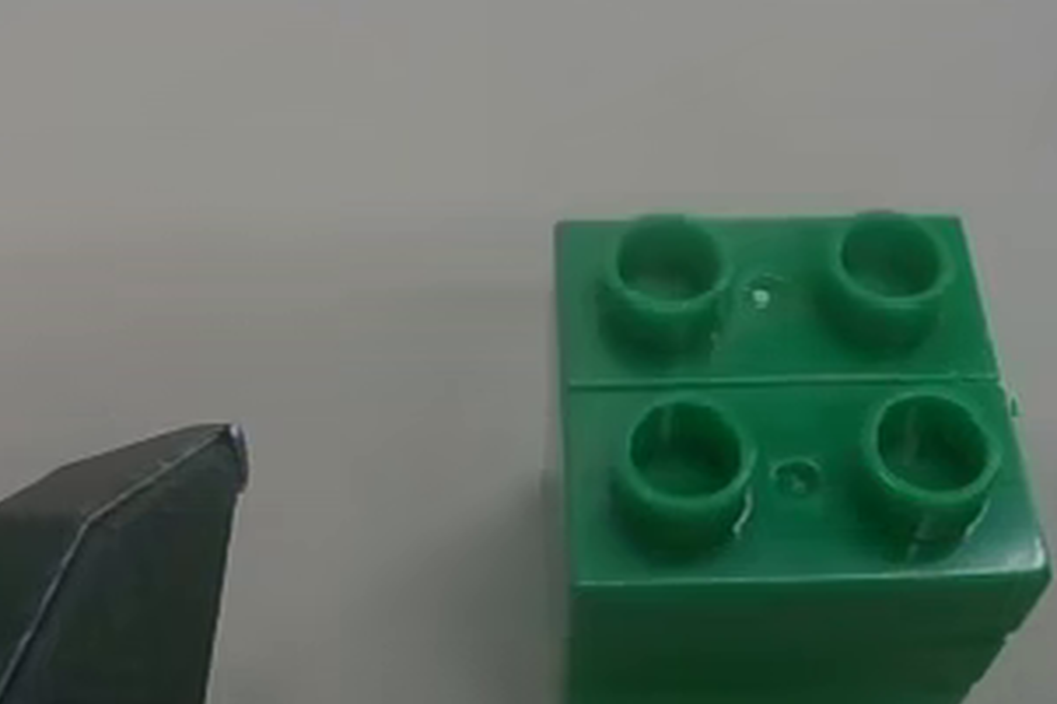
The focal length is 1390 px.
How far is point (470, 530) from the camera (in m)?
0.12
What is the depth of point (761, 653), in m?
0.10
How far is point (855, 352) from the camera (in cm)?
9.9
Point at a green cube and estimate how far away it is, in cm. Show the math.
Location: (792, 485)
Endpoints: (561, 496), (1027, 490)
Size in pixels = √((1027 − 561)² + (496 − 490)²) = 466 px
Physical size ≈ 3.1 cm
Depth = focal length × physical size ÷ size in pixels = 1390 × 3.1 ÷ 466 = 9.2 cm
